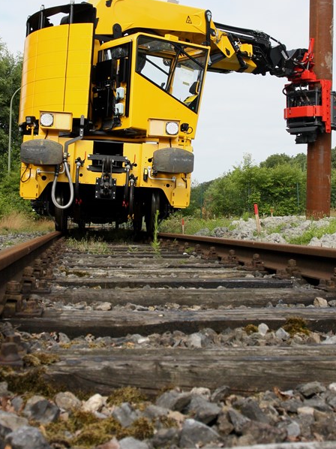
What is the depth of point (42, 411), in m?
1.544
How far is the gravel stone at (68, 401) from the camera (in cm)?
166.6
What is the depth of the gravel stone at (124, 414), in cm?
157.0
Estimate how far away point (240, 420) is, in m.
1.536
